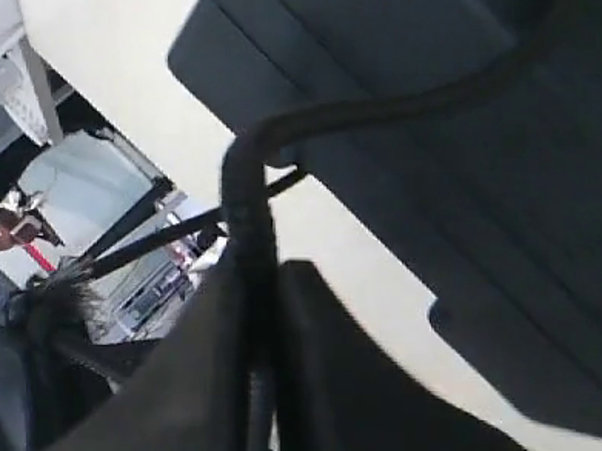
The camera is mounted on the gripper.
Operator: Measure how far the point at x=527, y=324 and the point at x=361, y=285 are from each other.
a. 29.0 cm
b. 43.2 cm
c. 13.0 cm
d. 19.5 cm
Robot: a.
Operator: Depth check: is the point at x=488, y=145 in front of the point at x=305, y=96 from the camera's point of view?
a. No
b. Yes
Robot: b.
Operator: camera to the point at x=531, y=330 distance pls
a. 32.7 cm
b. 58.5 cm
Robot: a.
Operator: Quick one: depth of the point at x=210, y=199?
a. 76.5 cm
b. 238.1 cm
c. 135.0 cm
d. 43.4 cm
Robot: a.
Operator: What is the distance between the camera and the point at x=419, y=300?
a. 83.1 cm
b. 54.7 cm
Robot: b.
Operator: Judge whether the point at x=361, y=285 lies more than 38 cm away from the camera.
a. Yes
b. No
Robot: a.
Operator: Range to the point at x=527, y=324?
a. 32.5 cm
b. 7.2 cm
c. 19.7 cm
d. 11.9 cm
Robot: a.
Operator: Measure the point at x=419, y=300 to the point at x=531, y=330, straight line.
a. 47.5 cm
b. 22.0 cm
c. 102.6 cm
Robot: b.
